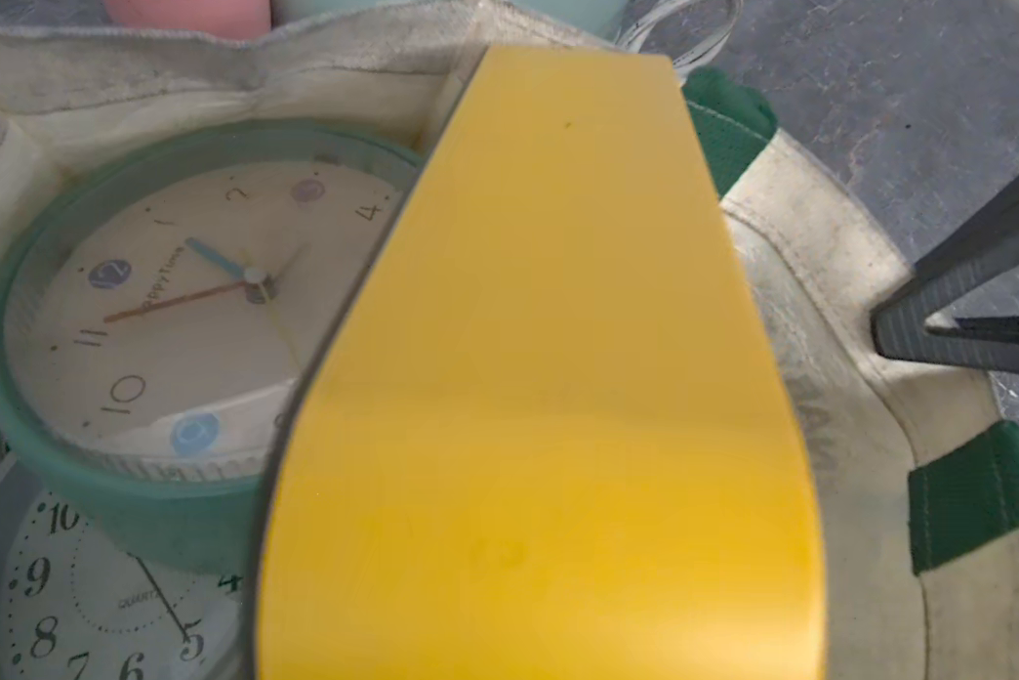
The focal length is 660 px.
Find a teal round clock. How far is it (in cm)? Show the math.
Pixel: (171, 289)
Opposite edges: (82, 510), (251, 123)
Size in the image = √((251 − 82)² + (510 − 123)²) = 422 px
Real size ≈ 9.3 cm
Depth = focal length × real size / size in the image = 660 × 9.3 / 422 = 14.5 cm
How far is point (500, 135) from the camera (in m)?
0.103
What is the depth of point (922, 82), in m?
0.526
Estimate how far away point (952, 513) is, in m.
0.185
